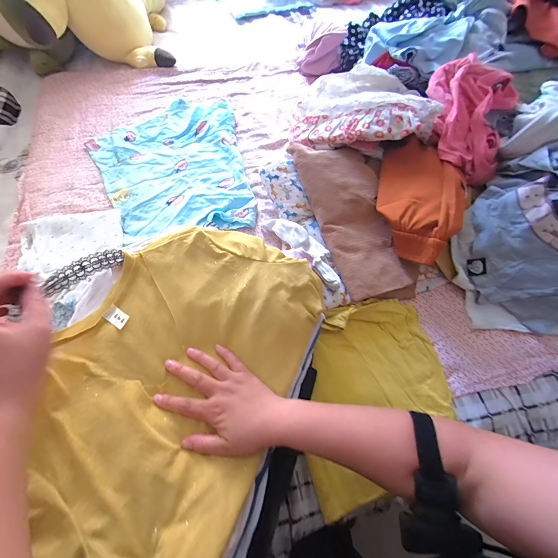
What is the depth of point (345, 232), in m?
0.537
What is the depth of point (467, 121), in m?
0.524
